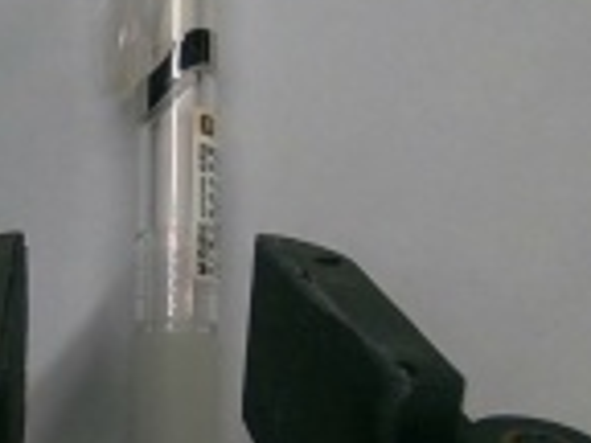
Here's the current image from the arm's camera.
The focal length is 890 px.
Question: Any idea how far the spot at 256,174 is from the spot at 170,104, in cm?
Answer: It's about 1.7 cm.

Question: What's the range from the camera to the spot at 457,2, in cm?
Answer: Close to 15.1 cm.

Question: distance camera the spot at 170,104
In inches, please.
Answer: That's 5.1 in.

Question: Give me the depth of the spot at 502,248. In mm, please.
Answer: Estimated at 142 mm.

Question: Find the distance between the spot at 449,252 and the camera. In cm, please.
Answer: Its depth is about 14.0 cm.

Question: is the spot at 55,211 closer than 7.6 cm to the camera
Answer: No.

